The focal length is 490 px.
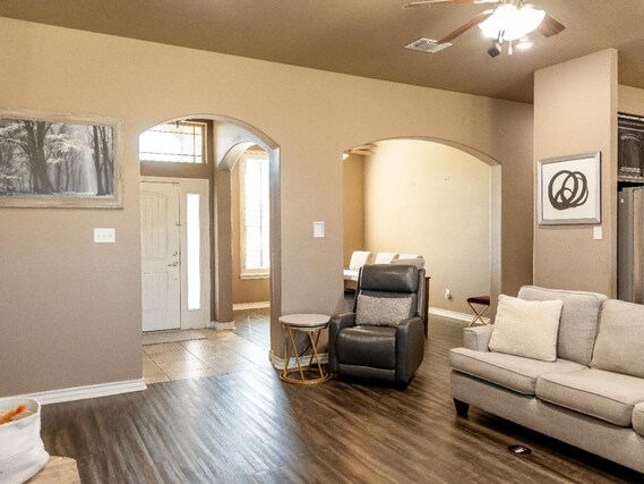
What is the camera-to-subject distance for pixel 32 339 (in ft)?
12.6

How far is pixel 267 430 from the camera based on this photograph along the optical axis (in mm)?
3350

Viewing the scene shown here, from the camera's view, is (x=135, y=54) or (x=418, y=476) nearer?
(x=418, y=476)

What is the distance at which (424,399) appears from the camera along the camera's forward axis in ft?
13.0

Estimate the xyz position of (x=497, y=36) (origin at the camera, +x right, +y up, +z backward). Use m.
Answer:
(1.03, 1.20, -2.88)

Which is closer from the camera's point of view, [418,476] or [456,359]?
[418,476]

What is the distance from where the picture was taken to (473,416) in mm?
3596

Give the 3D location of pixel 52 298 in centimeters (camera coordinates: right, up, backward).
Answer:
(-215, -45, -390)

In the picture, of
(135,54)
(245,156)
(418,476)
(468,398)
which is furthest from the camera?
(245,156)

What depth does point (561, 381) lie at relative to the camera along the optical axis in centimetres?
289

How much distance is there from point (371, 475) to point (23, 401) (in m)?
1.98

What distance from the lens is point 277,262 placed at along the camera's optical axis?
16.1ft

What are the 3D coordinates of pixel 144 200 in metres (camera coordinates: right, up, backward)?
(-2.34, 0.55, -6.43)

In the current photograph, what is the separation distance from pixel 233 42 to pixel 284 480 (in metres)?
3.48

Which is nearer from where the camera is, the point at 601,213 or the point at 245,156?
the point at 601,213

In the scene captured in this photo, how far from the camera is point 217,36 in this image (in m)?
4.14

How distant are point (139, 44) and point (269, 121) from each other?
1.32m

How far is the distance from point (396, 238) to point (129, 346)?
5562 mm

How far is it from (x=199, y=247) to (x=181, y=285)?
565 millimetres

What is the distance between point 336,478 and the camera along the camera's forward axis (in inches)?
105

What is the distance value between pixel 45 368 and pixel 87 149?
5.87 ft

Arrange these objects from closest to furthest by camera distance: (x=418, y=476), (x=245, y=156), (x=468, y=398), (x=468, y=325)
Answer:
1. (x=418, y=476)
2. (x=468, y=398)
3. (x=468, y=325)
4. (x=245, y=156)

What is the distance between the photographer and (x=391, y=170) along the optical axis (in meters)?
8.90
